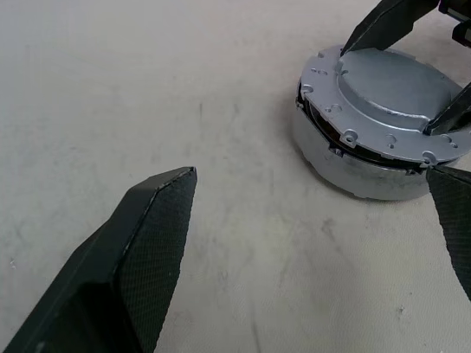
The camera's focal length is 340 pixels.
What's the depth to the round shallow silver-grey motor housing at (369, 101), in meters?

0.154 meters

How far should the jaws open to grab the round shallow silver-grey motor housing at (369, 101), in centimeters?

7.8 centimeters

